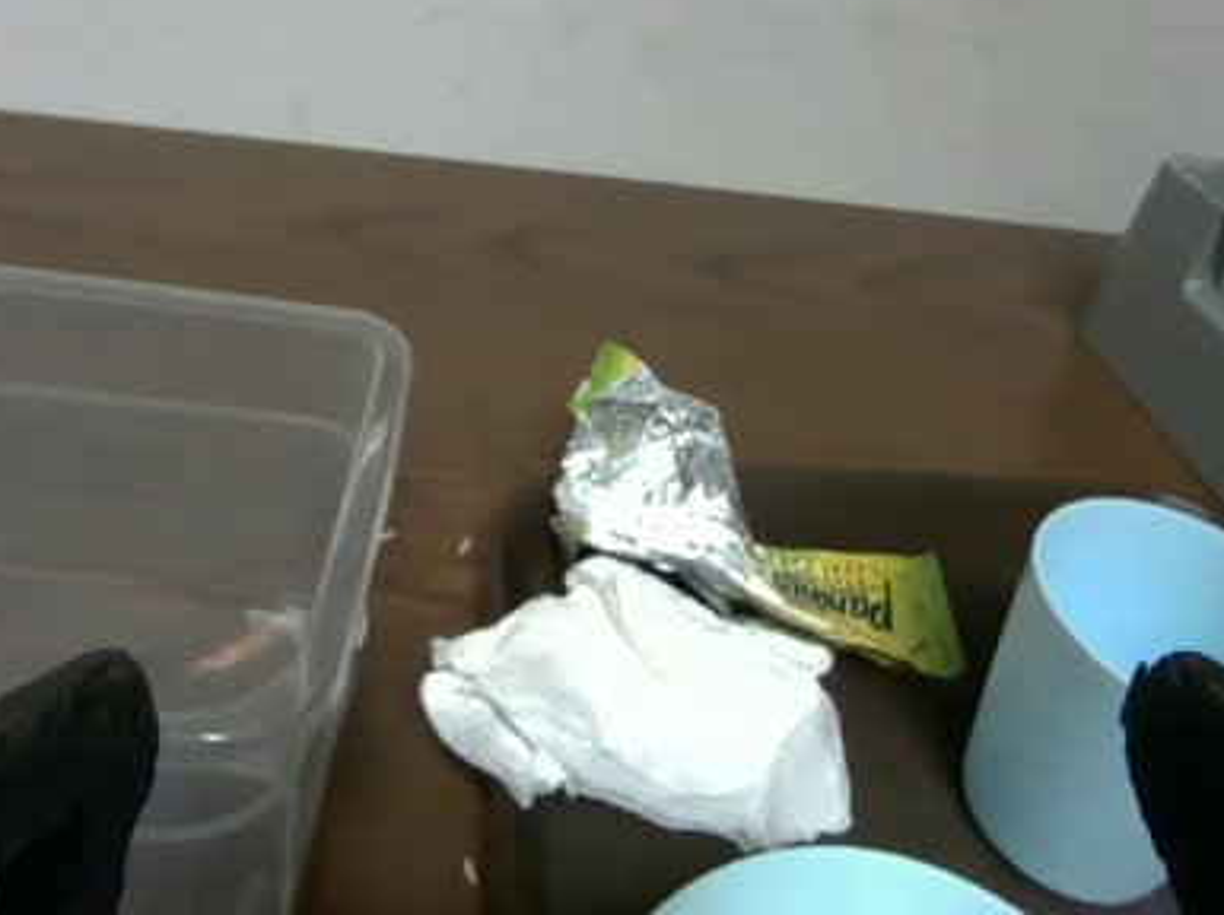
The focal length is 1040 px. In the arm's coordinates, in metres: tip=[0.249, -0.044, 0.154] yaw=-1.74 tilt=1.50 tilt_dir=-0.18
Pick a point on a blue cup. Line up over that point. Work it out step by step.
Blue cup: at (1146, 582)
Where the gripper would land: below the image
Gap right in the image ≈ 0.155 m
Gap up in the image ≈ 0.142 m
Image right, in the arm's axes = (cos(yaw), sin(yaw)) = (cos(-1.74), sin(-1.74)) = (-0.168, -0.986)
Image up, in the arm's axes = (-sin(yaw), cos(yaw)) = (0.986, -0.168)
Move = gap right × image right + gap up × image up = 0.155 × (-0.168, -0.986) + 0.142 × (0.986, -0.168) = (0.114, -0.177) m
Goal = tip + move = (0.249, -0.044) + (0.114, -0.177) = (0.363, -0.221) m
Length of the move = √(0.114² + (-0.177)²) = 0.211 m
Lined up to begin with (within 0.02 m)? 0.211 ≥ 0.02, so no
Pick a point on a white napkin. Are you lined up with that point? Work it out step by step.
White napkin: at (637, 703)
Where the gripper would land: below the image
Gap right in the image ≈ 0.025 m
Gap up in the image ≈ 0.122 m
Image right, in the arm's axes = (cos(yaw), sin(yaw)) = (cos(-1.74), sin(-1.74)) = (-0.168, -0.986)
Image up, in the arm's axes = (-sin(yaw), cos(yaw)) = (0.986, -0.168)
Move = gap right × image right + gap up × image up = 0.025 × (-0.168, -0.986) + 0.122 × (0.986, -0.168) = (0.116, -0.045) m
Goal = tip + move = (0.249, -0.044) + (0.116, -0.045) = (0.365, -0.089) m
Length of the move = √(0.116² + (-0.045)²) = 0.124 m
Lined up (within 0.02 m)? 0.124 ≥ 0.02, so no
